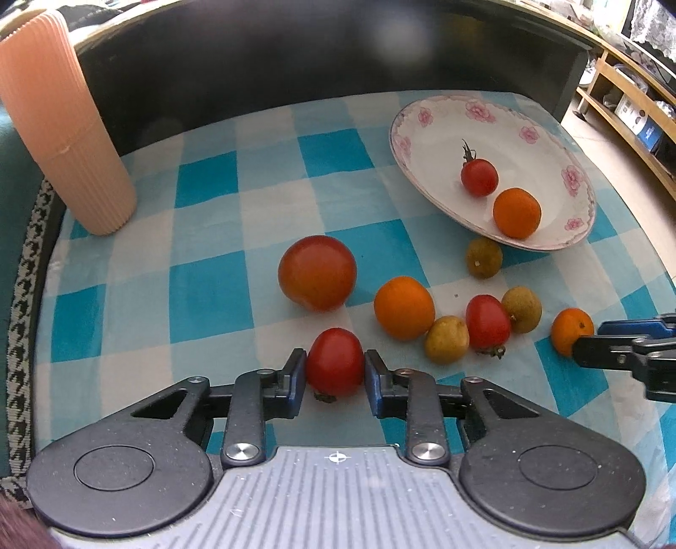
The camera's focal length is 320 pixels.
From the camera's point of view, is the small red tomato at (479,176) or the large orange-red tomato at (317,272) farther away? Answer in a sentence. Comparing the large orange-red tomato at (317,272) with the small red tomato at (479,176), the object at greater depth is the small red tomato.
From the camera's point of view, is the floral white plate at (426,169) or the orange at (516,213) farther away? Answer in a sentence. Comparing the orange at (516,213) with the floral white plate at (426,169), the object at greater depth is the floral white plate.
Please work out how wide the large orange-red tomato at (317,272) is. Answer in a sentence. The real width of the large orange-red tomato at (317,272) is roughly 4.2 cm.
